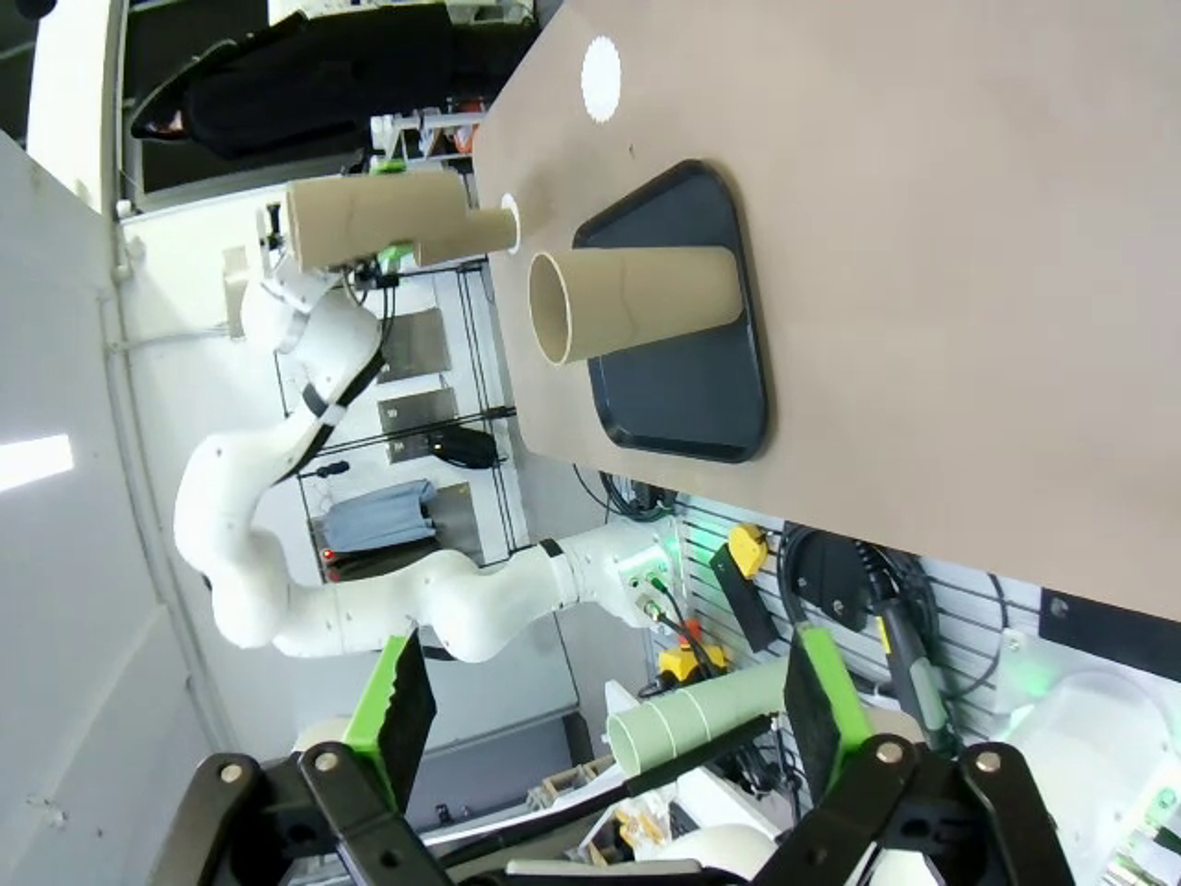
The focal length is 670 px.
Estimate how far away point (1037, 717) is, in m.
0.421
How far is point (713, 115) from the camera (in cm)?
49.6
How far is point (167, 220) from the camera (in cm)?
361.3
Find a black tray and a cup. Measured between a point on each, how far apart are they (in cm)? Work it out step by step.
Black tray: pixel (687, 395), depth ≈ 64.4 cm
Cup: pixel (600, 303), depth ≈ 45.7 cm
Offset in the image plane ≈ 9.8 cm
Depth offset = 64.4 - 45.7 = 18.7 cm
Distance = √(offset in the image plane² + depth offset²) = √(9.8² + 18.7²) = 21.1 cm
